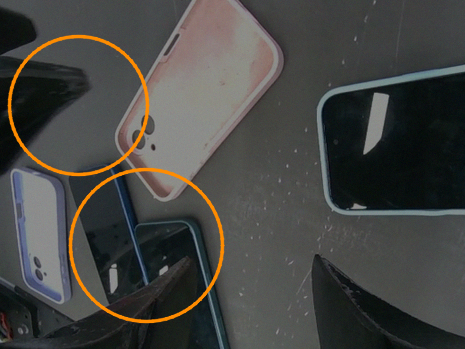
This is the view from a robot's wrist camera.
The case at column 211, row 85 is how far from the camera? 24.8 centimetres
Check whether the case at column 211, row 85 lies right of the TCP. no
